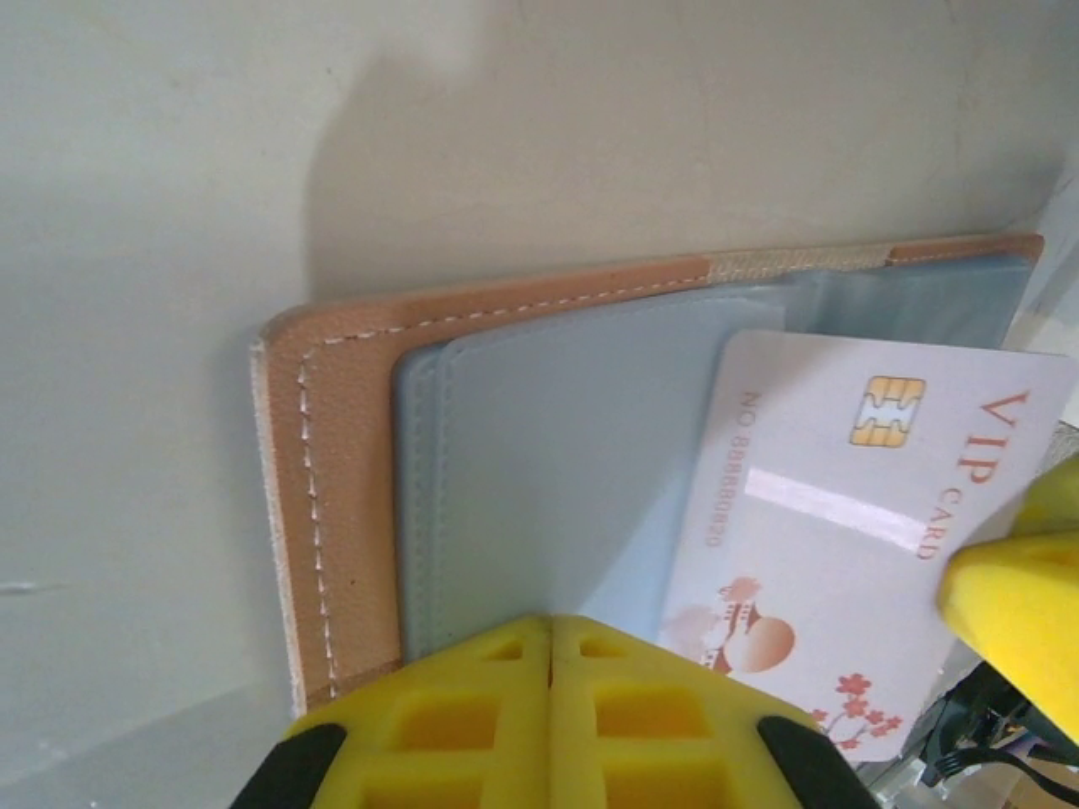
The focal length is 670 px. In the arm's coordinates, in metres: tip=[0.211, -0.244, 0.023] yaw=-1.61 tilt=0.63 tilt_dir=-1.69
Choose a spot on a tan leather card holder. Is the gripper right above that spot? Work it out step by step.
Tan leather card holder: at (329, 489)
Where the gripper would land: (525, 622)
Error right in the picture ≈ -0.025 m
Error up in the picture ≈ 0.037 m
Picture right, in the arm's axes = (cos(yaw), sin(yaw)) = (cos(-1.61), sin(-1.61)) = (-0.039, -0.999)
Picture up, in the arm's axes = (-sin(yaw), cos(yaw)) = (0.999, -0.039)
Move = error right · picture right + error up · picture up = -0.025 · (-0.039, -0.999) + 0.037 · (0.999, -0.039) = (0.038, 0.024) m
Goal = tip + move = (0.211, -0.244) + (0.038, 0.024) = (0.249, -0.220) m
Length of the move = √(0.038² + 0.024²) = 0.045 m
Lined up (within 0.02 m)? 0.045 ≥ 0.02, so no
